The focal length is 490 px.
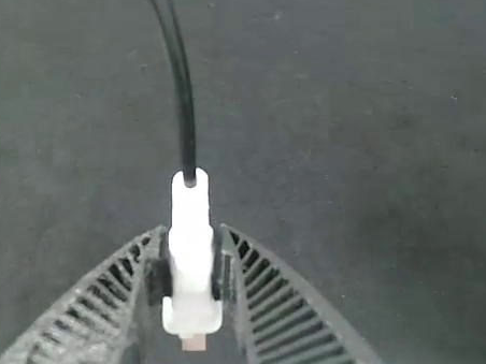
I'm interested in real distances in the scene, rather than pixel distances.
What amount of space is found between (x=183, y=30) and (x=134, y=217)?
0.459ft

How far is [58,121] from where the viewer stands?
0.313 m

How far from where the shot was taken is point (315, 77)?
30.2 cm

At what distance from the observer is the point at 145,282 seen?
0.363ft

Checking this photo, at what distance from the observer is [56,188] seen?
29.0cm

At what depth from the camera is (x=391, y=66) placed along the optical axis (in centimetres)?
29.8

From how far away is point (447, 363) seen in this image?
8.72 inches

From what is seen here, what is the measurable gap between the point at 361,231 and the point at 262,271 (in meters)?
0.150

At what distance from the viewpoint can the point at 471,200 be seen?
25.4 cm

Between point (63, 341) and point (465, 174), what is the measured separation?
23.0 centimetres

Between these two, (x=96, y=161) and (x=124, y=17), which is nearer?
(x=96, y=161)

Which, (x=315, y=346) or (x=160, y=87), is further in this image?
(x=160, y=87)

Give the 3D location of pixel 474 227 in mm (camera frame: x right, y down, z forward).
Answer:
(114, 22, 248)

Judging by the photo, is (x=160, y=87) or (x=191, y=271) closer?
(x=191, y=271)

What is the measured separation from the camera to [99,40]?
34.2 centimetres

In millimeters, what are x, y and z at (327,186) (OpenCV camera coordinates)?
(46, 2, 268)

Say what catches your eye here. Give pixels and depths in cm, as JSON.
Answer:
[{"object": "small white plug", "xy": [192, 261], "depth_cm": 12.5}]
